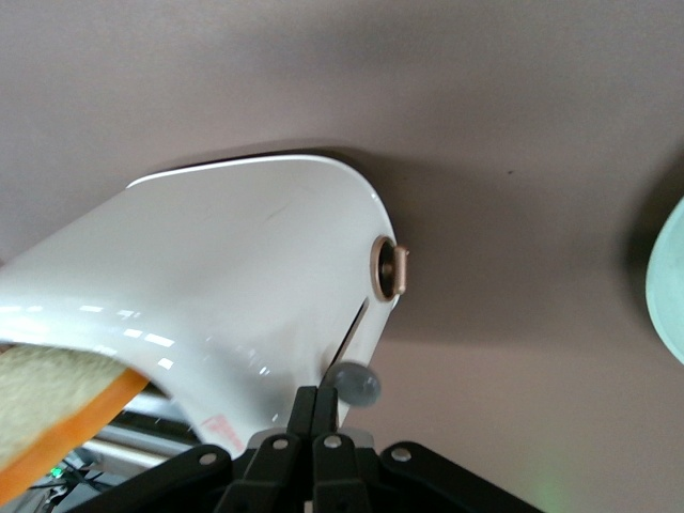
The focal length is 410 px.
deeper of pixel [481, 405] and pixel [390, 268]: pixel [481, 405]
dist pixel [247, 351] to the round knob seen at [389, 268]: 4 in
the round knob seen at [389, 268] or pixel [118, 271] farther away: the round knob seen at [389, 268]
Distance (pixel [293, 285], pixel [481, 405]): 10 in
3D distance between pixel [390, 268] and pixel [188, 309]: 5 in
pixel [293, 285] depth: 7 in
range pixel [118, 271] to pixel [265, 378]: 3 in
